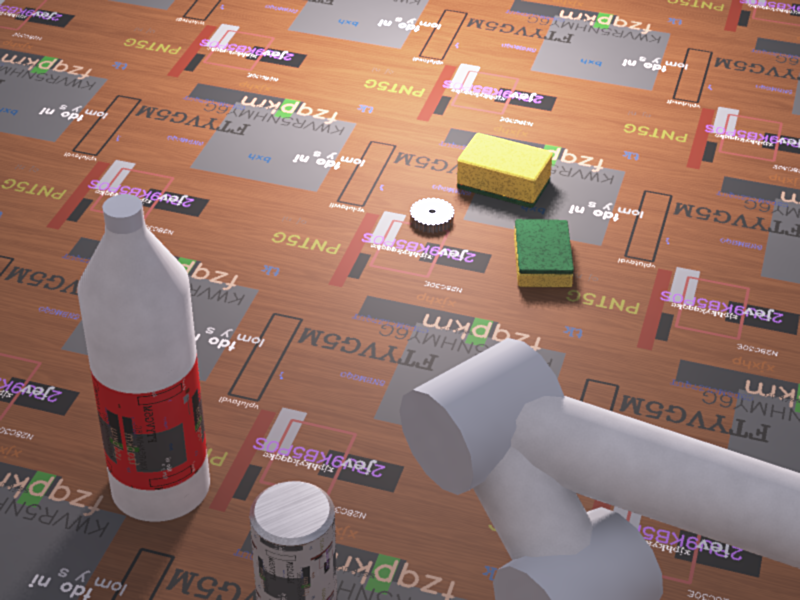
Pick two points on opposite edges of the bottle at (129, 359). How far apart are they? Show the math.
Actual size ≈ 8.5 cm
Edges: (90, 366), (195, 348)
Size in pixels = √((195 - 90)² + (366 - 348)²) = 107 px
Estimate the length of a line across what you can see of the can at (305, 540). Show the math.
Actual size ≈ 6.4 cm
Edges: (252, 542), (335, 539)
Size in pixels = √((335 - 252)² + (542 - 539)²) = 83 px
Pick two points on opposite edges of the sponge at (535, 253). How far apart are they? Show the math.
Actual size ≈ 5.8 cm
Edges: (515, 253), (571, 253)
Size in pixels = 571 - 515 = 56 px
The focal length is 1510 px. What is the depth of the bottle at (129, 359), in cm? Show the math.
Distance = focal length · actual size / size in pixels = 1510 · 8.5 / 107 = 120.0 cm
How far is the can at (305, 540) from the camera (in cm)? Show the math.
Distance = focal length · actual size / size in pixels = 1510 · 6.4 / 83 = 116.4 cm
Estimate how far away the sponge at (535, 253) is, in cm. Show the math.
Distance = focal length · actual size / size in pixels = 1510 · 5.8 / 56 = 156.4 cm
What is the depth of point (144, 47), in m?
1.92
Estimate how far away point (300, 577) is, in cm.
117.1
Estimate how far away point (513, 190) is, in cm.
166.4
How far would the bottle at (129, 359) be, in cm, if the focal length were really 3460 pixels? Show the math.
Distance = focal length · actual size / size in pixels = 3460 · 8.5 / 107 = 274.9 cm
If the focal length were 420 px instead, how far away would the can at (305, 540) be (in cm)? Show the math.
Distance = focal length · actual size / size in pixels = 420 · 6.4 / 83 = 32.4 cm
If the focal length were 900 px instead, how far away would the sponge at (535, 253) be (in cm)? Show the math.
Distance = focal length · actual size / size in pixels = 900 · 5.8 / 56 = 93.2 cm
